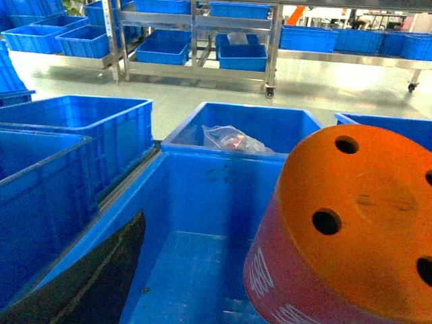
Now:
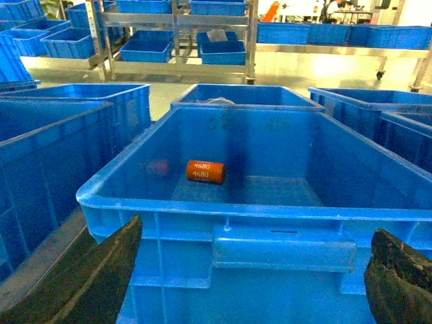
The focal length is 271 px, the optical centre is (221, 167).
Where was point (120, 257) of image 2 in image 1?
on the gripper
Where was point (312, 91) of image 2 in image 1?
[338, 118]
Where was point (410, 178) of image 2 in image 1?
out of view
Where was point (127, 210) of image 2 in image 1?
out of view
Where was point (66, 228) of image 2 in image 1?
out of view
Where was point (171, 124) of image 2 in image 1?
[152, 184]
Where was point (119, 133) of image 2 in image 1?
[106, 165]
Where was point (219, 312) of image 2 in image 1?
out of view
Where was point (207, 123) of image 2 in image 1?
[204, 175]
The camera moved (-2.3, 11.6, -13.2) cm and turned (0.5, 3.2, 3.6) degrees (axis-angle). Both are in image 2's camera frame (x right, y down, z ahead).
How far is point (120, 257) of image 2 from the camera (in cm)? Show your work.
Match in image 1: it moves with the camera, so can't triangulate
Estimated depth ~ 8.4 cm
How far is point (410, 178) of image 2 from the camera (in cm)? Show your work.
Match in image 1: out of view, so can't triangulate
Estimated depth ~ 28.6 cm
